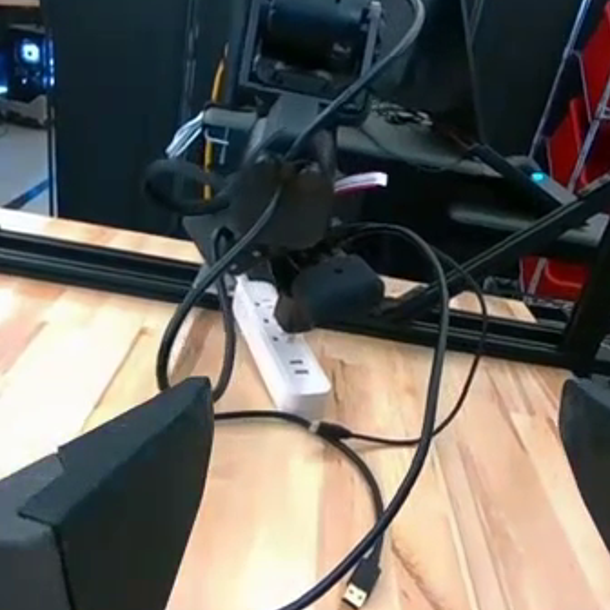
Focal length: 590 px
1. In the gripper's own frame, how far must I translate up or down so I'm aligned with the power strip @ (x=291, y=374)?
17.7cm down
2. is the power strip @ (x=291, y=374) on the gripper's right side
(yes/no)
No
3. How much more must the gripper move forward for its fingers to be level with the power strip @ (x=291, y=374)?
Roughly 35.9cm
